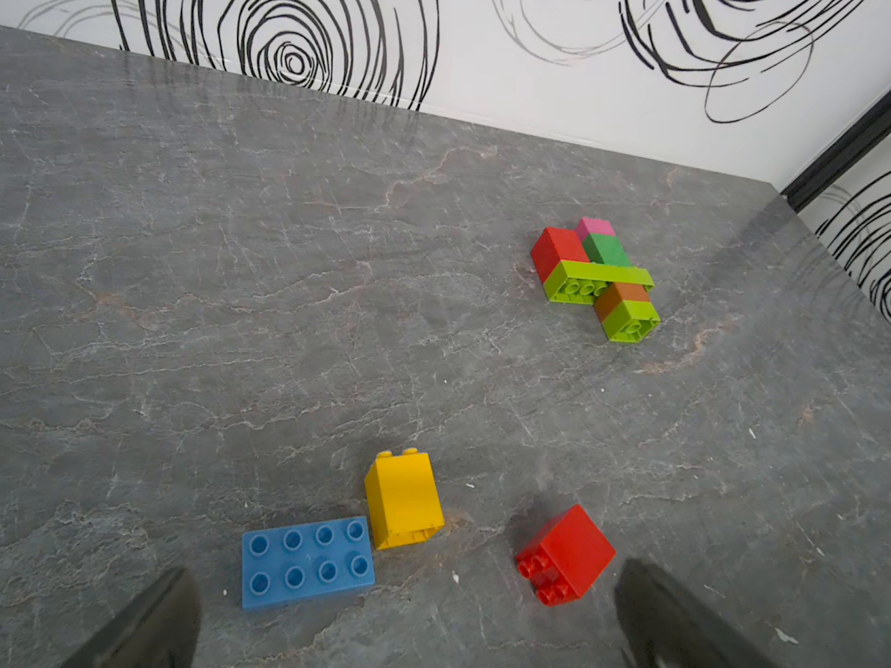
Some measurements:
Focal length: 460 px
From the viewpoint of this photo, the blue brick located at (306, 563) is 22.7 cm away.
From one end to the other, the blue brick located at (306, 563) is roughly 6.3 cm.
